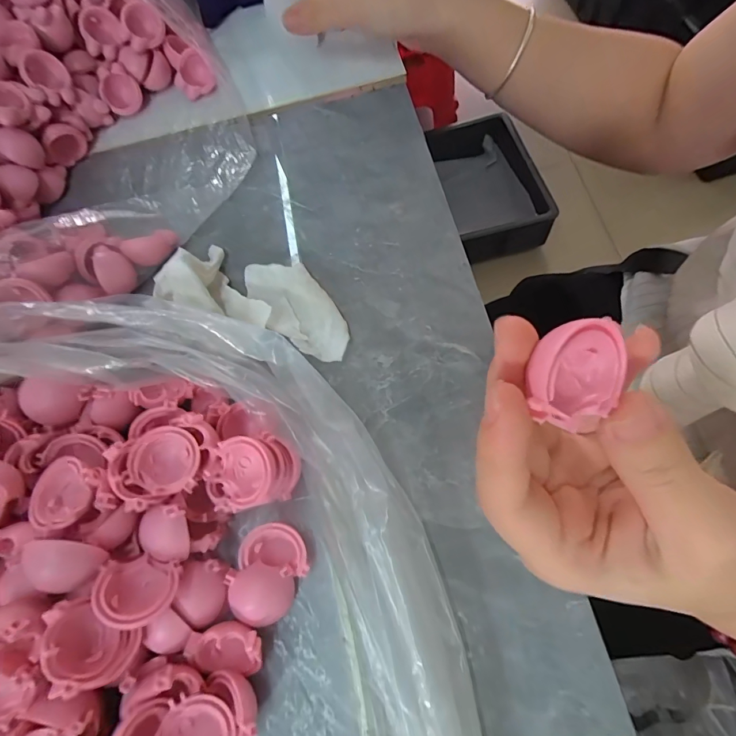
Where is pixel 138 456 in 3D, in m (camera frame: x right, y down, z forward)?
(-0.102, 0.039, 0.183)

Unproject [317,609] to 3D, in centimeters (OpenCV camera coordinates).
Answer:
(-2.4, 11.2, 19.2)

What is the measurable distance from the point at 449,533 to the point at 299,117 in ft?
0.99

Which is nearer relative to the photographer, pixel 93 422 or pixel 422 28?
pixel 93 422

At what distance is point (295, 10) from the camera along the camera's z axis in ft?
0.97

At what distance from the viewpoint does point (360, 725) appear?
0.17 m

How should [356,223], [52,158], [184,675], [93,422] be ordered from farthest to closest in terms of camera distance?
[52,158] > [356,223] > [93,422] > [184,675]

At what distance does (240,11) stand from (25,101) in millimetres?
195

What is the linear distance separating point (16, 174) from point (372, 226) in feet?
0.80

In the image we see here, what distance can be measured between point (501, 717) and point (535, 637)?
0.110ft

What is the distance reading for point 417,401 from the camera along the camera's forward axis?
0.22 m

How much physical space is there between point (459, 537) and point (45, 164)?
374 mm

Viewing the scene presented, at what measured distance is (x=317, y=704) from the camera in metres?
0.18

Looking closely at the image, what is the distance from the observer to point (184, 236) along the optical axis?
0.27 metres

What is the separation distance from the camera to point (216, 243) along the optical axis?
10.75 inches

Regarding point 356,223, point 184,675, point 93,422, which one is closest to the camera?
point 184,675

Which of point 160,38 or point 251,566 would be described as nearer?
point 251,566

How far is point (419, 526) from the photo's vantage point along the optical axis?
0.19 metres

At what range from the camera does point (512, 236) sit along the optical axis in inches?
40.91

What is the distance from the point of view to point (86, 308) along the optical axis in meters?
0.20

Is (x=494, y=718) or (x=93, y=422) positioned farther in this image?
(x=93, y=422)

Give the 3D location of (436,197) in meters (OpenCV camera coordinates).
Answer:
(0.045, -0.113, 0.272)

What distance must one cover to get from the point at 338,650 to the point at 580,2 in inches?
81.39
